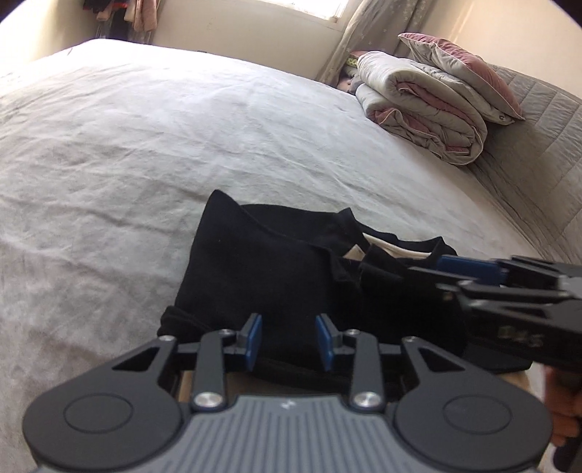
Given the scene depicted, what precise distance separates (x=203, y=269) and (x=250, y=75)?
0.876 metres

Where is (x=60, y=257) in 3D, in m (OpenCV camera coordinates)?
(-0.169, 0.000, 0.150)

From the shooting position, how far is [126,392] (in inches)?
2.24

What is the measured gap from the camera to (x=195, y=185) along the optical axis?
0.862 feet

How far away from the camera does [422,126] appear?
32.67 inches

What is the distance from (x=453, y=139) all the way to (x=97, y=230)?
1122 millimetres

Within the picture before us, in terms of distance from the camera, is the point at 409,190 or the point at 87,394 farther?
the point at 409,190

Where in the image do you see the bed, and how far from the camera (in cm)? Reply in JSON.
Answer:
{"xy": [182, 128], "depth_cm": 34.7}

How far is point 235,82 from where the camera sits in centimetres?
64.7

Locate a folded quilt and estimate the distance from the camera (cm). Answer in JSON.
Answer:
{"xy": [422, 104], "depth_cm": 77.0}

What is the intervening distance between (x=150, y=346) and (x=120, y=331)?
0.075 meters

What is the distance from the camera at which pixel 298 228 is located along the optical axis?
0.261 meters

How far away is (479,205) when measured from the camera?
0.626 meters

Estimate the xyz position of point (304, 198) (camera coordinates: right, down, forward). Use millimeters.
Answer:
(20, -67, 314)

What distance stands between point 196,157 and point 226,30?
2.218m

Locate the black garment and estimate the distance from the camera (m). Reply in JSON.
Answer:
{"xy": [276, 269], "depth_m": 0.202}

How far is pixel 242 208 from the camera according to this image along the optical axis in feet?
0.828

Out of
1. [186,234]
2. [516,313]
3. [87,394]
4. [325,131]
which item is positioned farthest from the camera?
[325,131]

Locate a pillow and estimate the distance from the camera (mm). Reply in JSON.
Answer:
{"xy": [462, 69], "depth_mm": 656}

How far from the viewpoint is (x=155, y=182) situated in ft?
0.802
